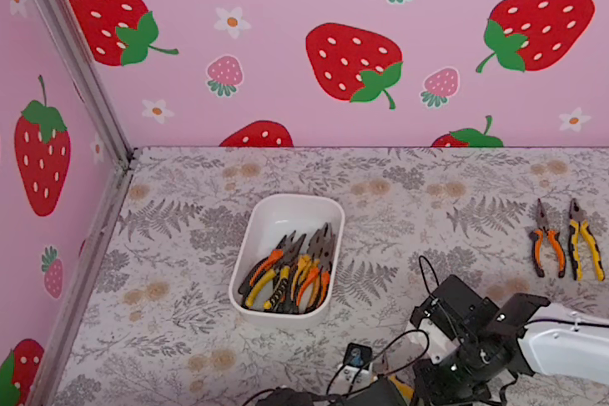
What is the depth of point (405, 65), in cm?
112.5
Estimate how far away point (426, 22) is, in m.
1.05
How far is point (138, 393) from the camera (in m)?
0.91
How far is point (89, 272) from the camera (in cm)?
110.5
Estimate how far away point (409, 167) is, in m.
1.21
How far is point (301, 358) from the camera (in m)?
0.95
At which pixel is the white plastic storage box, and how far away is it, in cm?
(271, 218), 107.9 cm
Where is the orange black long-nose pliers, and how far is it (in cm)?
(544, 230), 109.4 cm
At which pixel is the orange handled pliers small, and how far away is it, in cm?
(320, 273), 101.0 cm
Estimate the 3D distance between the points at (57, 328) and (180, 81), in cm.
48.7
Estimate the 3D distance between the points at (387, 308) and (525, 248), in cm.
27.7
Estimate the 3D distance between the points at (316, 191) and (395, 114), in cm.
21.9
